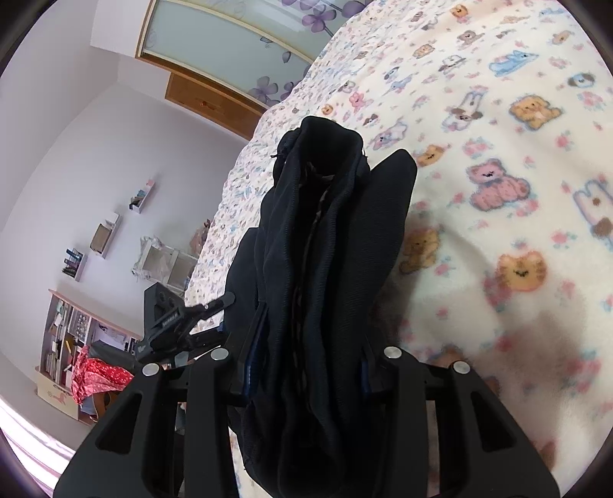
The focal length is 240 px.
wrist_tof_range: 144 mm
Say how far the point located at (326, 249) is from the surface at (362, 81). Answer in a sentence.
Measured point to point, the point located at (326, 249) and the surface at (362, 81) are 31.7 cm apart.
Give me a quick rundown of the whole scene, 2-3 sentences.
The gripper is over a bed covered in a pale sheet printed with cartoon animals and small pink flowers, with a bunched-up piece of black fabric right at the jaws. Behind it is a white wall with small shelves, and a shelving unit with a red cloth by it sits off to the left. Part of a wood-framed panel with purple flowers shows at the top.
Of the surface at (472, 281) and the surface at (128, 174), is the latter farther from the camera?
yes
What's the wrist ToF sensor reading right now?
The wrist ToF sensor reads 144 mm.
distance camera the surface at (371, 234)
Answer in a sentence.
The z-distance from the camera to the surface at (371, 234) is 9.5 cm.
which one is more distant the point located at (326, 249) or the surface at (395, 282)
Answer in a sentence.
Of the two, the point located at (326, 249) and the surface at (395, 282), the farther is the surface at (395, 282).
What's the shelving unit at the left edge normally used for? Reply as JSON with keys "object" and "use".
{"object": "shelving unit", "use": "storing and organizing items"}
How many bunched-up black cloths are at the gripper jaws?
Just one.
